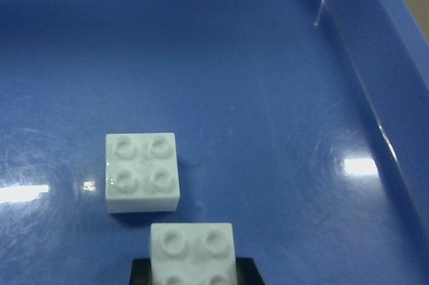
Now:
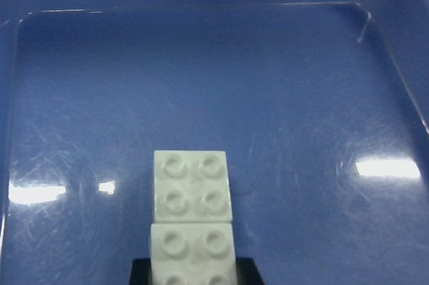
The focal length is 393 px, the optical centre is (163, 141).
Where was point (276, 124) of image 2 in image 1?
[229, 103]
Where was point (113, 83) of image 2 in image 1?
[74, 65]
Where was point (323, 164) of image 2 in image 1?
[272, 140]
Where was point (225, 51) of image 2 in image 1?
[183, 36]
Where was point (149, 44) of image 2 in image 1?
[109, 29]
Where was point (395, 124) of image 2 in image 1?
[342, 102]
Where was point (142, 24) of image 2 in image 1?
[103, 10]
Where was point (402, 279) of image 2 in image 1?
[341, 244]
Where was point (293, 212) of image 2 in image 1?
[241, 183]
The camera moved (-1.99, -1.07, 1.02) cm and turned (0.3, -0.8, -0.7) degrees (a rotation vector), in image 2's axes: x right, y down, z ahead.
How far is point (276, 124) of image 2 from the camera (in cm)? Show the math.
Match in image 1: (229, 103)
Lens distortion: small
Corrected for the turn = (229, 103) rotated by (-0.3, 0.8, 0.7) degrees = (235, 106)
Disparity in x = 235 - 276 = -41 px
Pixels from centre = 235 - 163 = 72 px
Depth = (focal length * move right - pixels from centre * move ahead) / disparity = (393 * (-1.99) - 72 * 1.02) / (-41) = (-782.07 - 73.44) / (-41) = -855.51 / (-41) = 20.9 cm
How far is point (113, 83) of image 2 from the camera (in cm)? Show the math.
Match in image 1: (74, 65)
Lens distortion: small
Corrected for the turn = (74, 65) rotated by (-0.3, 0.8, 0.7) degrees = (81, 66)
Disparity in x = 81 - 113 = -32 px
Pixels from centre = 81 - 163 = -82 px
Depth = (focal length * move right - pixels from centre * move ahead) / disparity = (393 * (-1.99) - (-82) * 1.02) / (-32) = (-782.07 - (-83.64)) / (-32) = -698.43 / (-32) = 21.8 cm
